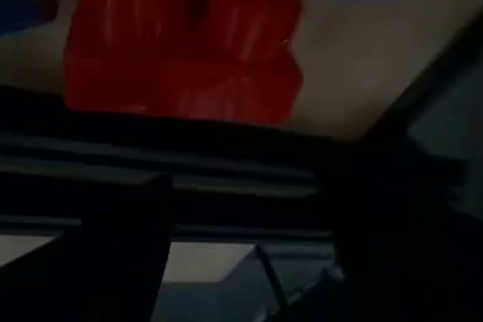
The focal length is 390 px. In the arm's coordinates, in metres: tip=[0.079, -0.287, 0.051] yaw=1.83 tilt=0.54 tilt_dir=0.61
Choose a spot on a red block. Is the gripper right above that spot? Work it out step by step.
Red block: pixel (182, 29)
Where the gripper would land: (254, 126)
Offset right in the picture ~ -0.019 m
Offset up in the picture ~ 0.033 m
Picture right, in the arm's axes = (cos(yaw), sin(yaw)) = (cos(1.83), sin(1.83)) = (-0.256, 0.967)
Picture up, in the arm's axes = (-sin(yaw), cos(yaw)) = (-0.967, -0.256)
Move = offset right * picture right + offset up * picture up = -0.019 * (-0.256, 0.967) + 0.033 * (-0.967, -0.256) = (-0.027, -0.027) m
Goal = tip + move = (0.079, -0.287) + (-0.027, -0.027) = (0.052, -0.314) m
Length of the move = sqrt((-0.027)**2 + (-0.027)**2) = 0.038 m
Lined up (within 0.02 m)? 0.038 >= 0.02, so no
